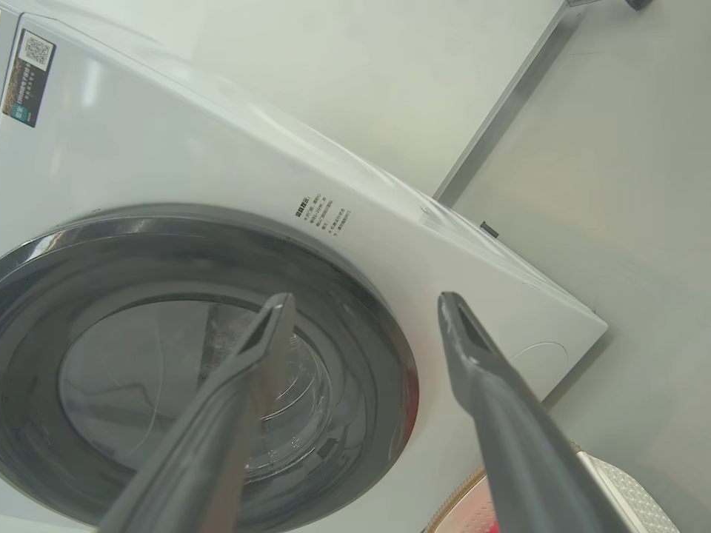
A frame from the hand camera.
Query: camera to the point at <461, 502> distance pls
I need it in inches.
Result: 17.0 inches
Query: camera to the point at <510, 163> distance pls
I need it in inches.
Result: 33.8 inches
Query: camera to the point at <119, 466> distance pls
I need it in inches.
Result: 17.8 inches
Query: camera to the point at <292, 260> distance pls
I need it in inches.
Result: 13.6 inches
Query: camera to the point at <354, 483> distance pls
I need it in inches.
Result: 18.3 inches
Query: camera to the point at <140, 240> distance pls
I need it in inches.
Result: 12.6 inches
